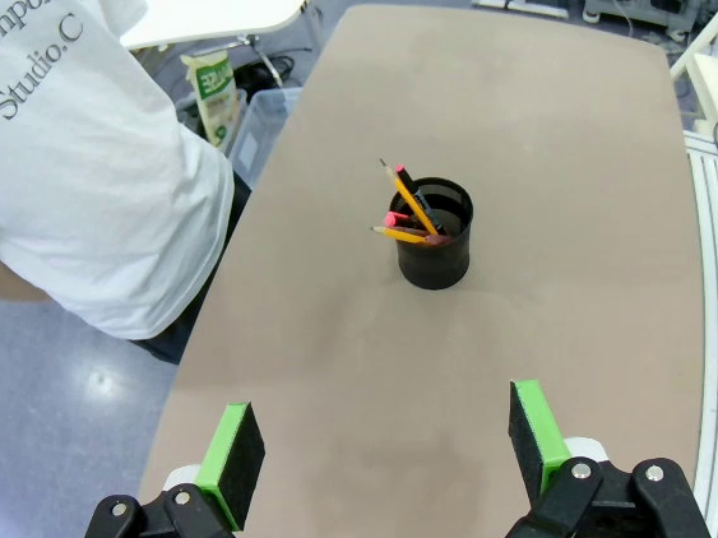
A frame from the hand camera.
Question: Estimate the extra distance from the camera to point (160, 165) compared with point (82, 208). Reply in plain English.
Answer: Behind point (82, 208), at a greater camera distance, sits point (160, 165), by 8.0 cm.

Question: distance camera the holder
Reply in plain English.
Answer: From where the picture was taken, the holder is about 44.1 cm away.

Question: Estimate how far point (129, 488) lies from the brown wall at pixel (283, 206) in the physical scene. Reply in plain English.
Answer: There isn't a brown wall in this view.

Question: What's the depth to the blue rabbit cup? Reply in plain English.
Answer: I'd need a view that shows the blue rabbit cup, and this one doesn't.

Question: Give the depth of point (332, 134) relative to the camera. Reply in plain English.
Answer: Looking through the camera, point (332, 134) is about 64.8 cm away.

